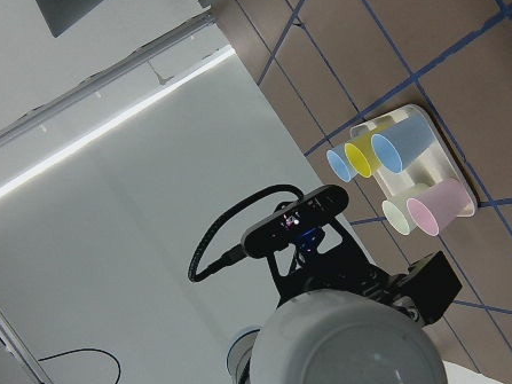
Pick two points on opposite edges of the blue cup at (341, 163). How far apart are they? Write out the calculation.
Actual span ≈ 7.9 cm
Opposite edges: (334, 146), (348, 181)
Apparent span = √((348 − 334)² + (181 − 146)²) = 38 px
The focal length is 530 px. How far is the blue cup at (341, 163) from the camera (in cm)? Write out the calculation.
Distance = focal length × actual span ÷ apparent span = 530 × 7.9 ÷ 38 = 110.2 cm
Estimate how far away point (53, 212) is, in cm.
243.5
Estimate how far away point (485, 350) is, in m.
1.25
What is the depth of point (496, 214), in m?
0.87
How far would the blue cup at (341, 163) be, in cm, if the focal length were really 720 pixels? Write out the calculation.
Distance = focal length × actual span ÷ apparent span = 720 × 7.9 ÷ 38 = 149.7 cm
